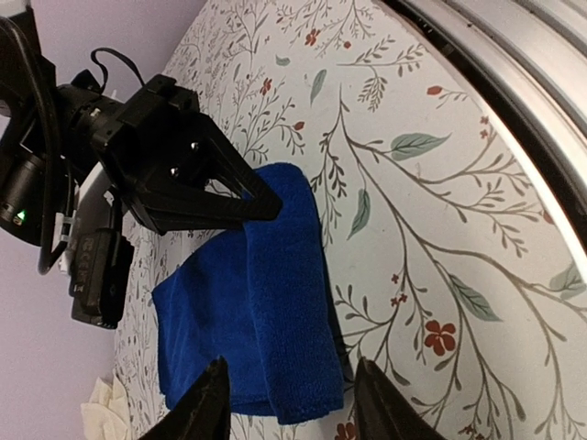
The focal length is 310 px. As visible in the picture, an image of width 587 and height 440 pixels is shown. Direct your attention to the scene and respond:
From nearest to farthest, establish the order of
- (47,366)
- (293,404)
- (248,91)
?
1. (293,404)
2. (248,91)
3. (47,366)

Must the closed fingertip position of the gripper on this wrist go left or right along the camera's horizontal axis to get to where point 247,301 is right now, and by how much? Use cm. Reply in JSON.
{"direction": "left", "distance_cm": 3.1}

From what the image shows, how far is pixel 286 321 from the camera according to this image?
0.491ft

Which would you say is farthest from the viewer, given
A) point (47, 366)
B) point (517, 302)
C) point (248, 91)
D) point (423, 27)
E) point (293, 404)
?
point (47, 366)

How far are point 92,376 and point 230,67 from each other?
24.78 inches

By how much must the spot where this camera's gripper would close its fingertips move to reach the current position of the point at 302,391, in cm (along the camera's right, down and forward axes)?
(0.5, 3.2, 4.0)

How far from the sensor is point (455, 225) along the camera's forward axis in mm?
125

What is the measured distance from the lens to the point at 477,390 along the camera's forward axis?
99mm

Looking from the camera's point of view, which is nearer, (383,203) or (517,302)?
(517,302)

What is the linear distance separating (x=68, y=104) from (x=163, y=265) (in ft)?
0.802

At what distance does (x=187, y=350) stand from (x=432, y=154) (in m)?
0.251

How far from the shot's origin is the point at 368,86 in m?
0.178

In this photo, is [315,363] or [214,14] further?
[214,14]

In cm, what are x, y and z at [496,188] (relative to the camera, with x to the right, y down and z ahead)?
(8.7, -1.2, 11.3)

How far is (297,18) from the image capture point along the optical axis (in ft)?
0.847

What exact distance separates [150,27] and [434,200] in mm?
784

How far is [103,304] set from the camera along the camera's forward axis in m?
0.139

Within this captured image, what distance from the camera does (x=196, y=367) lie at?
0.786ft

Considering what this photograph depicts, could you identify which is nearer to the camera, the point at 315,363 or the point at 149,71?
the point at 315,363

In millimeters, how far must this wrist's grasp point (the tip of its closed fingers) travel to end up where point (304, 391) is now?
52

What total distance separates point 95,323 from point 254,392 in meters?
0.110

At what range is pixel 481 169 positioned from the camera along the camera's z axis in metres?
0.119

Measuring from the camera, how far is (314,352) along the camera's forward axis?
0.143 metres

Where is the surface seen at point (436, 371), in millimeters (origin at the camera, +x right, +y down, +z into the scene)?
(63, 68, 115)

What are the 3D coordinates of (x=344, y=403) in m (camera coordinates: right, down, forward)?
(0.028, 0.100, 0.145)

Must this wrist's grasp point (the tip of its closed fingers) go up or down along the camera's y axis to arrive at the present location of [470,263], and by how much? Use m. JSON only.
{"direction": "up", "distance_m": 0.032}

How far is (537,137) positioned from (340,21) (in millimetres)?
173
